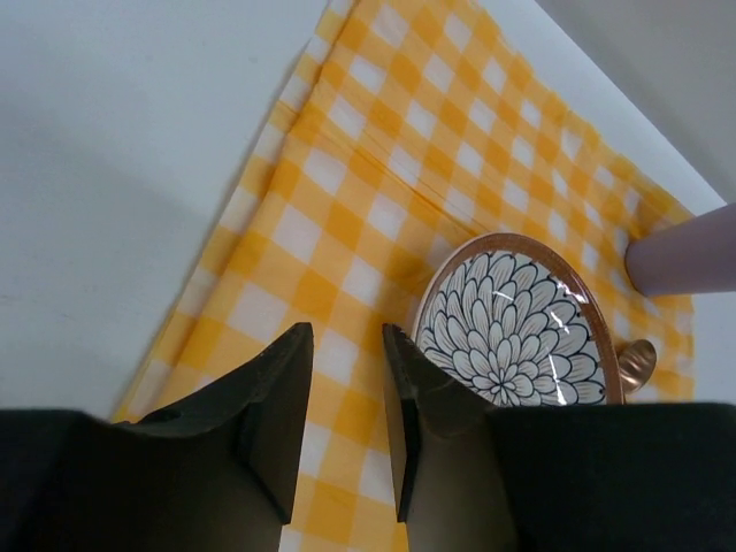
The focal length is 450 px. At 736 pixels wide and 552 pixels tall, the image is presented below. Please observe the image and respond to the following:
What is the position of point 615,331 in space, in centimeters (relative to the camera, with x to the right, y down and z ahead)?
(22.2, 4.5, 40.4)

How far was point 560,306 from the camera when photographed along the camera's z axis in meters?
0.351

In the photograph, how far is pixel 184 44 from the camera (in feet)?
0.836

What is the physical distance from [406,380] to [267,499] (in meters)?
0.036

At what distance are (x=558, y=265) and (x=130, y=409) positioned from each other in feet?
0.970

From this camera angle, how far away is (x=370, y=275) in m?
0.281

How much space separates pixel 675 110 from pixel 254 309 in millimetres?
626

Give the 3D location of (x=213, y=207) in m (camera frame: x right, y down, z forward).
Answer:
(-0.085, -0.041, 0.243)

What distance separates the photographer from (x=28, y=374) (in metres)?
0.185

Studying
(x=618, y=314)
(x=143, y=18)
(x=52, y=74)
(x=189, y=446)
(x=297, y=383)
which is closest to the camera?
(x=189, y=446)

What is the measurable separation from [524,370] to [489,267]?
83mm

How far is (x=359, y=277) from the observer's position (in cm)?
27.5

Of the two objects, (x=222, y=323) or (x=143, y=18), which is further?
(x=143, y=18)

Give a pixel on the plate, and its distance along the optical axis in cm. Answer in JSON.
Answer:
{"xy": [518, 334], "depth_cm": 33.9}

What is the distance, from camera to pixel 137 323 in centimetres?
21.1

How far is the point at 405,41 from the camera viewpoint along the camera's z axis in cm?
33.8

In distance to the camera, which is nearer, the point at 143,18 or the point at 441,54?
the point at 143,18

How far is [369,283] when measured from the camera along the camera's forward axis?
0.915 ft
